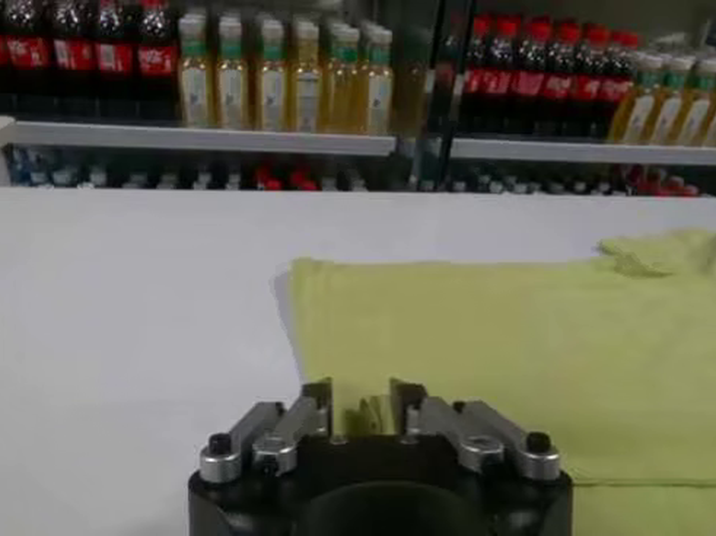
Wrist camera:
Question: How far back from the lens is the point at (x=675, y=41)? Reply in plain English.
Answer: Roughly 1418 mm from the viewpoint.

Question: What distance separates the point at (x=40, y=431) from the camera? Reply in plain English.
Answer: Roughly 217 mm from the viewpoint.

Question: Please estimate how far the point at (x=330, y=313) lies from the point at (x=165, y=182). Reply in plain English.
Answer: approx 870 mm

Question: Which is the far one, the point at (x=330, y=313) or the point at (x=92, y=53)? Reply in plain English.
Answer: Probably the point at (x=92, y=53).

